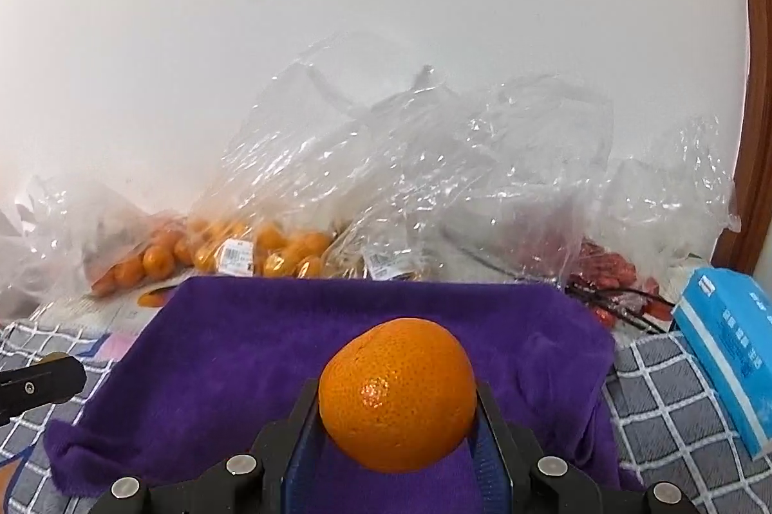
How much is the width of the large orange located at column 398, row 390 in millimetres? Return JSON.
=> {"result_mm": 40}
closer to camera: the large orange located at column 398, row 390 or the blue tissue pack? Return JSON.
=> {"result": "large orange"}
How far off is the purple towel located at column 223, row 363 from whoever took this picture in millimetres? Return JSON.
=> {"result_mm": 290}
